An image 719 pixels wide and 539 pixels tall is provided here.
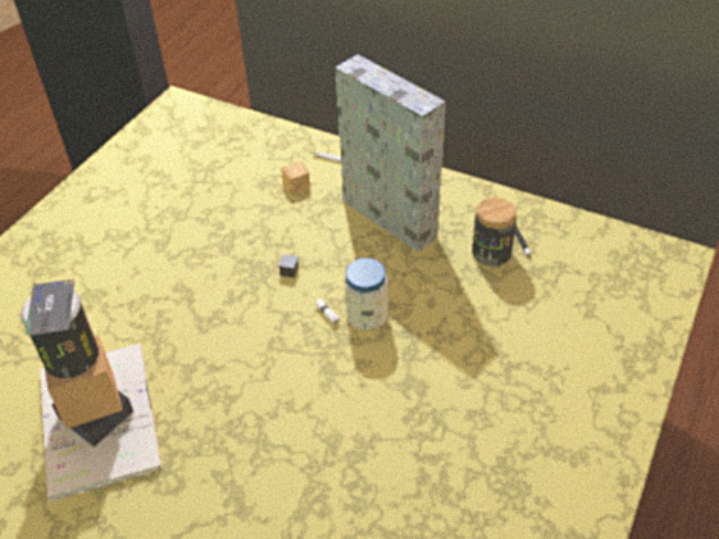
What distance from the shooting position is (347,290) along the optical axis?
1.306 m

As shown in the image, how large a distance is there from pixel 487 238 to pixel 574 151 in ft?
1.727

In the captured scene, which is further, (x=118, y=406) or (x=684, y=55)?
(x=684, y=55)

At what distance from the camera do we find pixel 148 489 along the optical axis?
1178mm

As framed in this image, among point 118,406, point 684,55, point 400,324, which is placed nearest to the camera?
point 118,406

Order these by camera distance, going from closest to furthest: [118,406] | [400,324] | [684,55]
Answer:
[118,406] → [400,324] → [684,55]

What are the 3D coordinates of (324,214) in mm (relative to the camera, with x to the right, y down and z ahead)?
(-64, -101, 1544)

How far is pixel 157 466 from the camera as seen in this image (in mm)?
1193

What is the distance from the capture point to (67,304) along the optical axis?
1076 millimetres

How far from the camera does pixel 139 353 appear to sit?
132.2cm

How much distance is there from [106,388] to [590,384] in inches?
27.55

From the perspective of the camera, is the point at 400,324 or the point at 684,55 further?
the point at 684,55

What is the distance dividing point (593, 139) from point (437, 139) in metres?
0.581

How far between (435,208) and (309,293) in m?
0.258

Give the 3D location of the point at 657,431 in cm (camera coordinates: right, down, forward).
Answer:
(42.3, 22.9, 121.8)

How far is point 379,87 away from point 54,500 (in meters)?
0.760

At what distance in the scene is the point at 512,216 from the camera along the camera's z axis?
1376 millimetres

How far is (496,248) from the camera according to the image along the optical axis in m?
1.404

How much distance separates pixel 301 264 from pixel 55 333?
1.621 feet

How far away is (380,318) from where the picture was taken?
1342mm

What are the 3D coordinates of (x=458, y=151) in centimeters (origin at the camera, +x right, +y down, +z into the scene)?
(23.2, -27.4, 196.3)

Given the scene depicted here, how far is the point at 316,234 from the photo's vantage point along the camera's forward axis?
4.950 ft
